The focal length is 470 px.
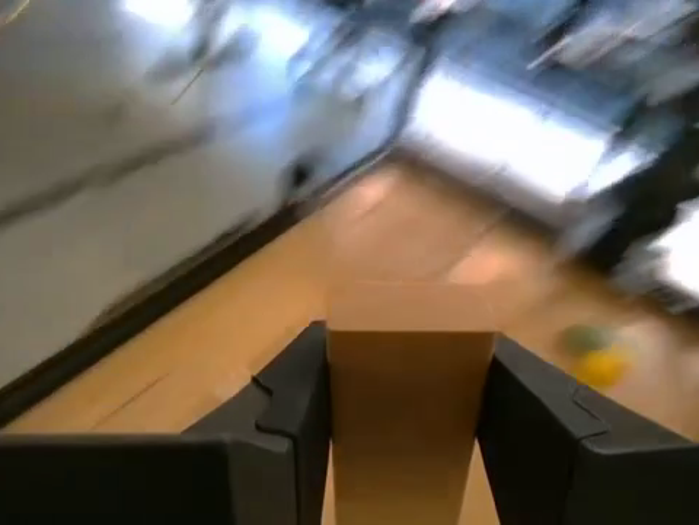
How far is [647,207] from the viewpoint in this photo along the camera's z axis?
1.956 ft

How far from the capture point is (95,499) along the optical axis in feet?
0.12

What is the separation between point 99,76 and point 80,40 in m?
0.54

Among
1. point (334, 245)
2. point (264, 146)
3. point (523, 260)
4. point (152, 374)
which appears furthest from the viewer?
point (264, 146)

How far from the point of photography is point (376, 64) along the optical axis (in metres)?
3.45

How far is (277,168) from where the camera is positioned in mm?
2340

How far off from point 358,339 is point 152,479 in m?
0.05

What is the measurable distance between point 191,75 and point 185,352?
2.87m

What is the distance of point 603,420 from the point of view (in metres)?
0.06

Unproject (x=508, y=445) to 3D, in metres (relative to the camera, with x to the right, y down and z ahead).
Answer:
(0.027, 0.031, 0.079)

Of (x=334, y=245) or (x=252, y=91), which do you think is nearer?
(x=334, y=245)

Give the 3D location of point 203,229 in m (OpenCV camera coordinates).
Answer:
(-0.585, -0.131, 1.900)

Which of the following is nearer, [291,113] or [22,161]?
[22,161]

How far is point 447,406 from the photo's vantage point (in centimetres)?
9.0

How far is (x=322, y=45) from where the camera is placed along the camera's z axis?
327.9cm

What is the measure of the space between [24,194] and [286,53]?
2227 millimetres

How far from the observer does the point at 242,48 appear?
3377 mm

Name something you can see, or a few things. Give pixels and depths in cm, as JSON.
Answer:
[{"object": "tan block", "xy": [409, 343], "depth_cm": 8.4}]
